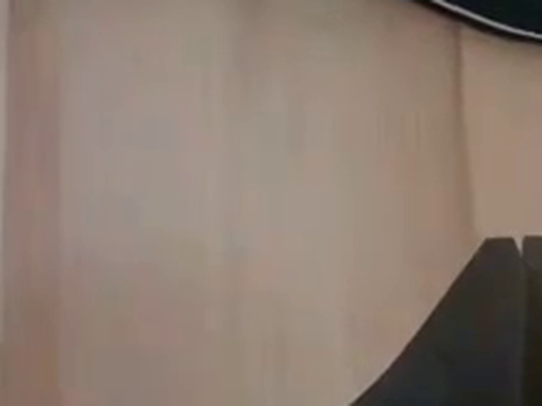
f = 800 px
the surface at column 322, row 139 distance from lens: 25 cm
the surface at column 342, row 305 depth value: 25 cm
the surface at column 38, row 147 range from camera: 24 cm
